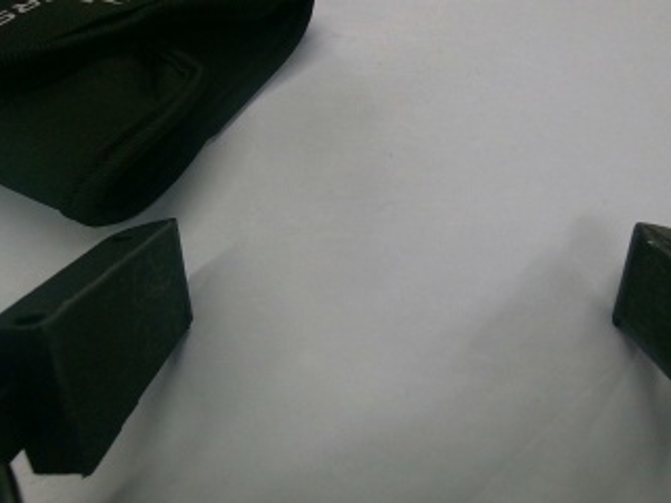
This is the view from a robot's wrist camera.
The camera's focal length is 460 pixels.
1. How far from the camera would you say the point at column 296, row 344 is in cm?
It's 9.8 cm away.
2. Which has the lower depth value, the point at column 147, row 327 or the point at column 521, row 143?
That would be the point at column 147, row 327.
3. What is the depth value of the point at column 17, row 219 in cm?
The depth is 11.4 cm.
4. What's the straight distance from the point at column 147, row 327 over to the point at column 521, row 143 in cm?
I get 9.7 cm.
5. Tell me: the point at column 116, row 384 or the point at column 462, row 53, which is nearer the camera?
the point at column 116, row 384
6. Depth of the point at column 300, row 42 from the viewer in cm?
It's 13.2 cm away.
